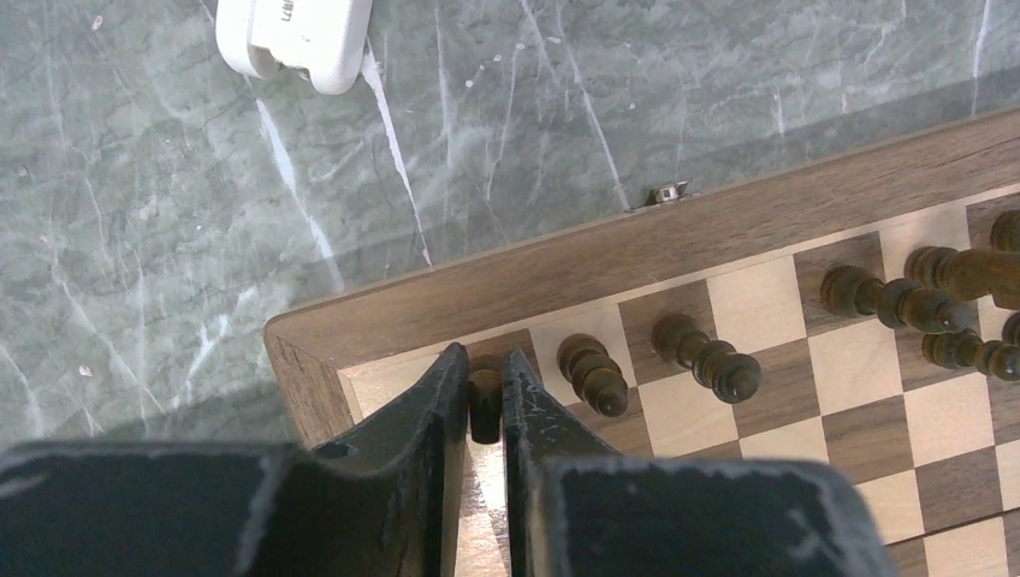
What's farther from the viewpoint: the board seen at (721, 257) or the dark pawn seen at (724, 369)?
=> The board, it's more distant.
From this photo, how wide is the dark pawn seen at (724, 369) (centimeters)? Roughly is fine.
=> Approximately 1 cm.
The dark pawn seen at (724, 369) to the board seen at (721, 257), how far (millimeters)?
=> About 53 mm.
